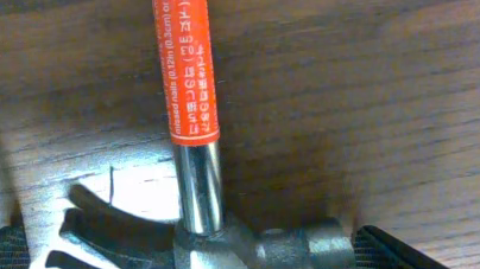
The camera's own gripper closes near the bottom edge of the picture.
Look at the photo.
**Question:** How far is the hammer from where the picture was taken in centimetres? Number only.
**Answer:** 8.0

**Question:** How far should the hand move laterally to line up with the hammer in centimetres? Number only. Use signs: + is right.
**Answer:** 0.3

